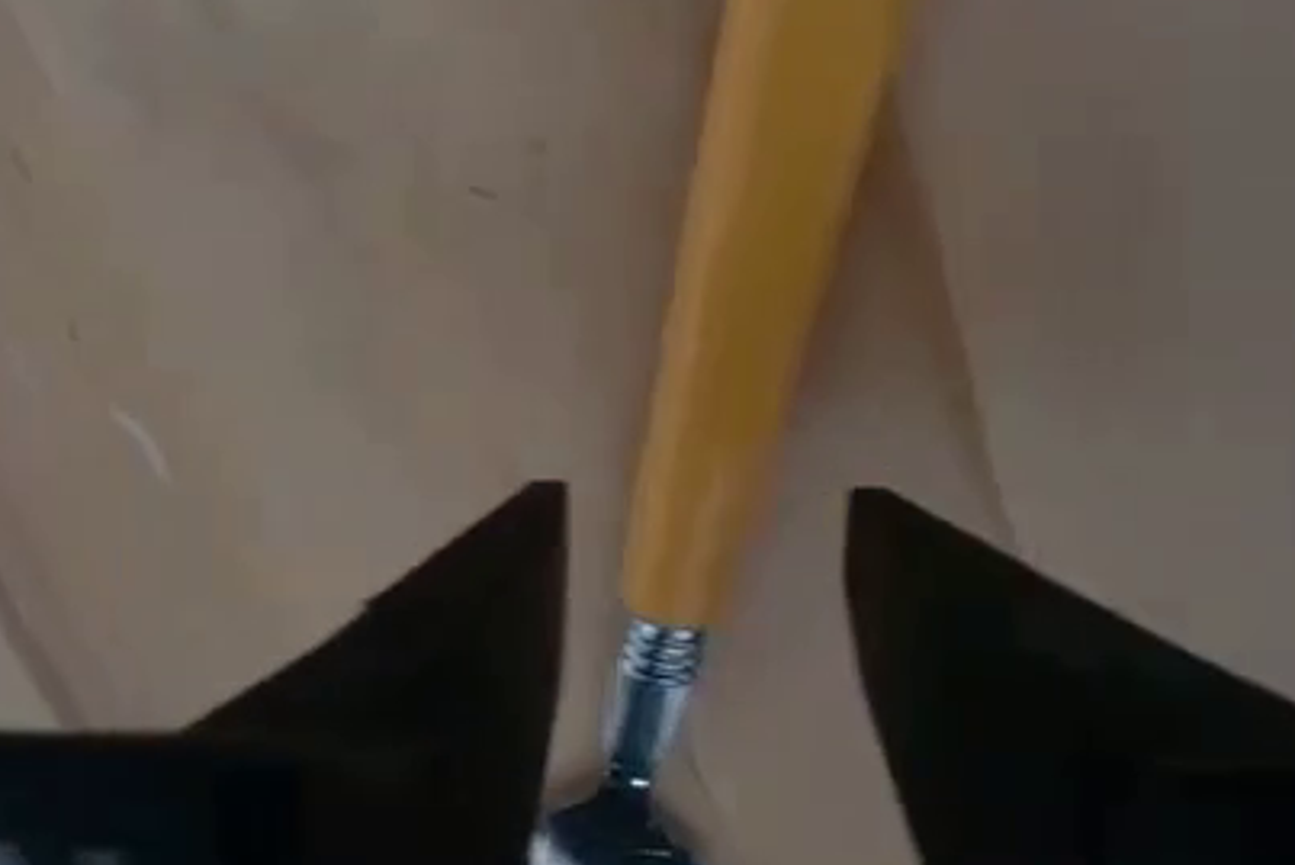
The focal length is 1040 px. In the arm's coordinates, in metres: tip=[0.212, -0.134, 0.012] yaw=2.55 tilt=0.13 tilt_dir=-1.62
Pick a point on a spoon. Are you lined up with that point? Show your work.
Spoon: at (740, 371)
Going straight down, the gripper lands at: (724, 490)
Gap right in the picture ≈ 0.002 m
Gap up in the picture ≈ 0.016 m
Picture right, in the arm's axes = (cos(yaw), sin(yaw)) = (cos(2.55), sin(2.55)) = (-0.830, 0.558)
Picture up, in the arm's axes = (-sin(yaw), cos(yaw)) = (-0.558, -0.830)
Move = gap right · picture right + gap up · picture up = 0.002 · (-0.830, 0.558) + 0.016 · (-0.558, -0.830) = (-0.011, -0.012) m
Goal = tip + move = (0.212, -0.134) + (-0.011, -0.012) = (0.201, -0.146) m
Length of the move = √((-0.011)² + (-0.012)²) = 0.016 m
Lined up (within 0.02 m)? 0.016 < 0.02, so yes
